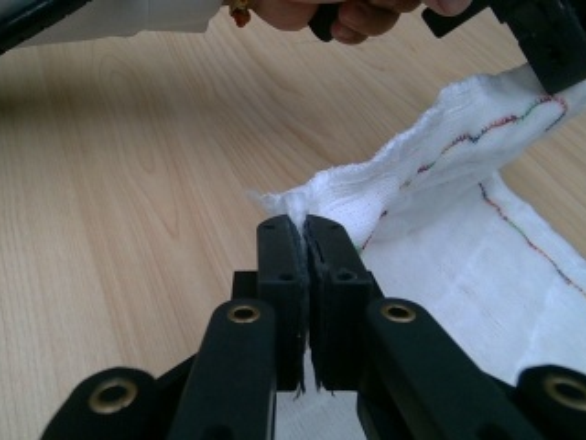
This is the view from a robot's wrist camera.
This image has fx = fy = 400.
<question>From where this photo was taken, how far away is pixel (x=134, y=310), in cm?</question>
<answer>Maybe 18.0 centimetres.</answer>
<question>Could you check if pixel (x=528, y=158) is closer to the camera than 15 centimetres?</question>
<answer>No</answer>
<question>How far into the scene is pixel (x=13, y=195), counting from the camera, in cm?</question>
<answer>20.1 centimetres.</answer>
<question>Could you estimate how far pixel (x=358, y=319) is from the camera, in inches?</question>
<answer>That's 3.0 inches.</answer>
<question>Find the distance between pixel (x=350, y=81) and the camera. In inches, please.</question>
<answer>13.4 inches or so.</answer>
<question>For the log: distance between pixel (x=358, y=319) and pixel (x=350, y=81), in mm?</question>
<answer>Roughly 298 millimetres in a straight line.</answer>
